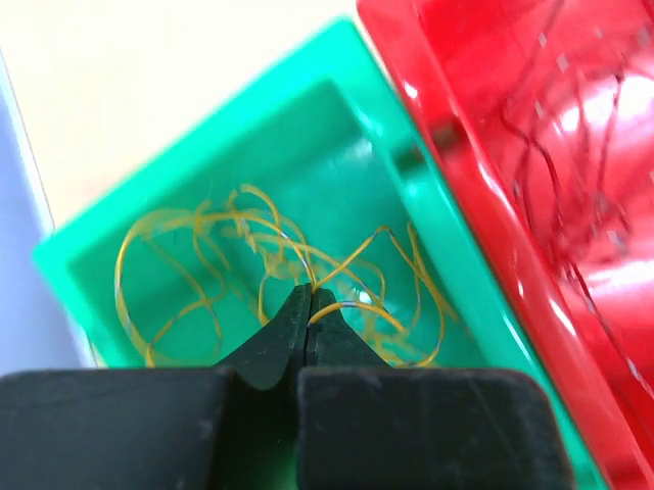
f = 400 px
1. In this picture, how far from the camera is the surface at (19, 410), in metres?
0.032 metres
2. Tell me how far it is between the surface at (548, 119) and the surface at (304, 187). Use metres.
0.098 metres
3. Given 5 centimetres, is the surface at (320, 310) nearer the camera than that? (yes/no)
No
